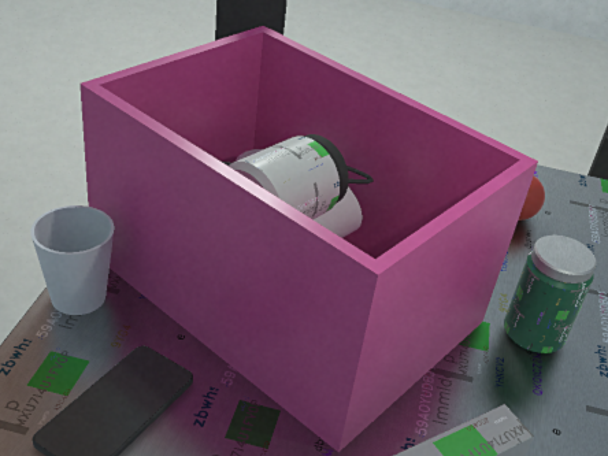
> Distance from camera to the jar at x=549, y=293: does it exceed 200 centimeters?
no
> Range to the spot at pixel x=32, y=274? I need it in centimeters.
205.8 centimeters
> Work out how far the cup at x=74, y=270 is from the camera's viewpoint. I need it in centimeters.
77.7 centimeters
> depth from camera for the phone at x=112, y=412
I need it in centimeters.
72.1 centimeters
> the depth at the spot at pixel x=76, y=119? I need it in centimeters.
269.6 centimeters
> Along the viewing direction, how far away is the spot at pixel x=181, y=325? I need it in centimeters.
82.9 centimeters
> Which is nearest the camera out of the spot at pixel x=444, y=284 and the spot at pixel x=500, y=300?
the spot at pixel x=444, y=284
